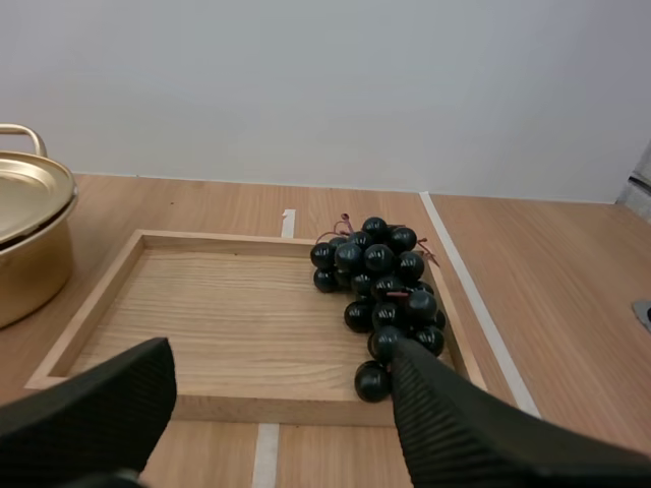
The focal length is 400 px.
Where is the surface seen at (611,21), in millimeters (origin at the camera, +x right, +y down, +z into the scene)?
(286, -228, 394)

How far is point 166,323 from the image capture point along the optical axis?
0.275 meters

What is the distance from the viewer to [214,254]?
0.344 metres

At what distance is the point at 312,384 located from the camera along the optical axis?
245mm

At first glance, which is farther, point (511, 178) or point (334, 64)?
point (511, 178)

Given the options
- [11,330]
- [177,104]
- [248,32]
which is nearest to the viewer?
[11,330]

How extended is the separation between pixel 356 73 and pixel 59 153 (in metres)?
0.350

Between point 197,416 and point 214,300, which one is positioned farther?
point 214,300

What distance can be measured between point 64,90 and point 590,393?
547mm

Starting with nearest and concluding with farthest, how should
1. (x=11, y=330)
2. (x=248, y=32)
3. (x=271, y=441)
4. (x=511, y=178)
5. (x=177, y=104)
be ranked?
1. (x=271, y=441)
2. (x=11, y=330)
3. (x=248, y=32)
4. (x=177, y=104)
5. (x=511, y=178)

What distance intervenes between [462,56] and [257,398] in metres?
0.384

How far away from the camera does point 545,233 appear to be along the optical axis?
17.14 inches

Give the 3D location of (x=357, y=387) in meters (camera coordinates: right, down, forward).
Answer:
(0.016, 0.076, 0.215)

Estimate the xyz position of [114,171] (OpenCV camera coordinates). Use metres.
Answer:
(-0.254, -0.092, 0.466)

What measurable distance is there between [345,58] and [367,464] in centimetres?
36.6

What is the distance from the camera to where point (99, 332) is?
264 millimetres

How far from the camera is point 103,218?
394mm

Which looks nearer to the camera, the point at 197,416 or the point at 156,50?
the point at 197,416

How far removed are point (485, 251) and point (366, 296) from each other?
17.9 centimetres

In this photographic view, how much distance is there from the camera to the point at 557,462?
52 mm

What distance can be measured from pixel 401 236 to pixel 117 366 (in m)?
0.239

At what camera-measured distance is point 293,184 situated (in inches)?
19.00

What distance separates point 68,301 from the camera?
298mm
